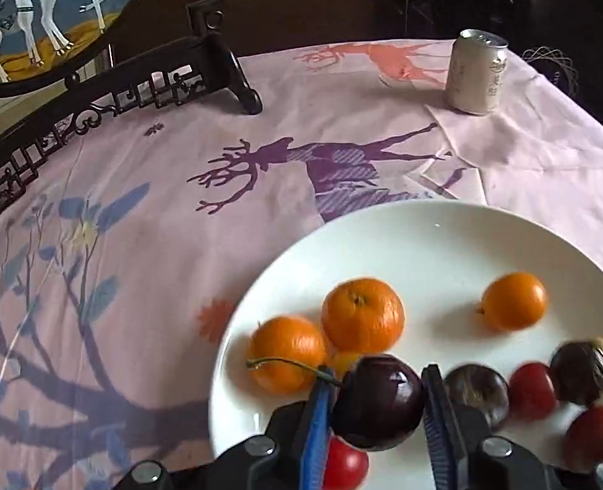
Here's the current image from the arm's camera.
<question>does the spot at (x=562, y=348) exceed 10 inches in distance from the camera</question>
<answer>No.</answer>
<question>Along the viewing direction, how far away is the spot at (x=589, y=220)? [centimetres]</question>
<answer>26 centimetres.</answer>
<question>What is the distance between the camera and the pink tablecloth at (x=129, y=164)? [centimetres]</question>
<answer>38 centimetres.</answer>
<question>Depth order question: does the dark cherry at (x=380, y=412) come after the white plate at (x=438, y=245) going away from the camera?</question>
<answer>No.</answer>
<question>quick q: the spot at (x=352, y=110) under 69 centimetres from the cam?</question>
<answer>Yes.</answer>
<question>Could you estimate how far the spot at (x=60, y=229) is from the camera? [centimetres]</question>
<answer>33 centimetres.</answer>
